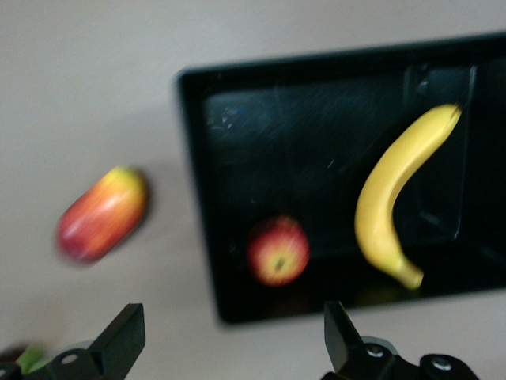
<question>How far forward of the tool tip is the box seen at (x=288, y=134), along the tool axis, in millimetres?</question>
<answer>194 millimetres.</answer>
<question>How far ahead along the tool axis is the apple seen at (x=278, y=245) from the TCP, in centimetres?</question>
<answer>15.7 centimetres.</answer>
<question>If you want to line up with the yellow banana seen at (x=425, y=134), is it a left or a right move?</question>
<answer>Right.</answer>
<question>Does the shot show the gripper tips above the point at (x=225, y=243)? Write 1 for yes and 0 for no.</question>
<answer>0.</answer>
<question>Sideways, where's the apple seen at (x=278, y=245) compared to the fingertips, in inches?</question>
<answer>1.4 inches right.</answer>
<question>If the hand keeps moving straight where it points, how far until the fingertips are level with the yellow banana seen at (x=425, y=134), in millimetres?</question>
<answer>166 millimetres.</answer>
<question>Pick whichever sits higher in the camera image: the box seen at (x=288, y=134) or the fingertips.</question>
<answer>The box seen at (x=288, y=134).</answer>
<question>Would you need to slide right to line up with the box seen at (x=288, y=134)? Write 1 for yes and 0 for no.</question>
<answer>1</answer>
